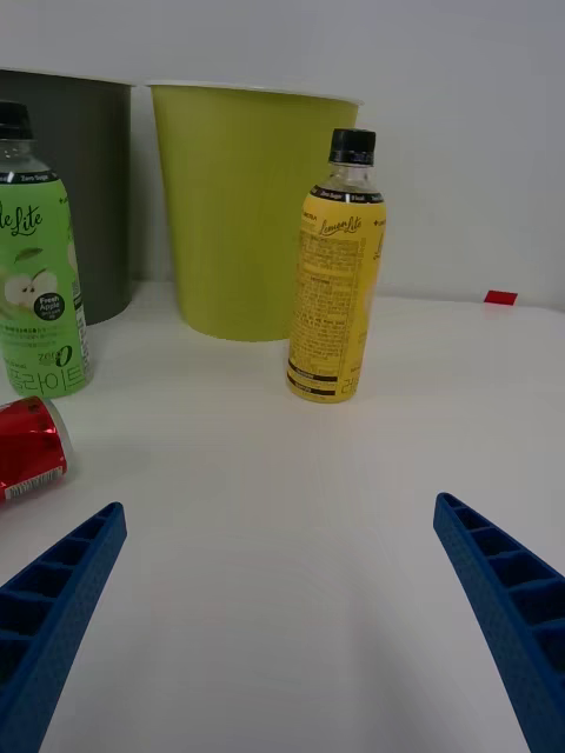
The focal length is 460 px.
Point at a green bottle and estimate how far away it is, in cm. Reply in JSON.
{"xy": [37, 294], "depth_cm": 32.5}
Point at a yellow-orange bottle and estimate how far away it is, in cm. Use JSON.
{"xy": [334, 270], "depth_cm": 33.1}
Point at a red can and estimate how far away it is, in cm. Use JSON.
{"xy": [27, 448], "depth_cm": 25.7}
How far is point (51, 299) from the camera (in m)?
0.332
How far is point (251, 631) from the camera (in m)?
0.216
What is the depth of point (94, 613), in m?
0.217
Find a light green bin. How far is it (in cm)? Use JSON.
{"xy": [241, 205], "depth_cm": 40.9}
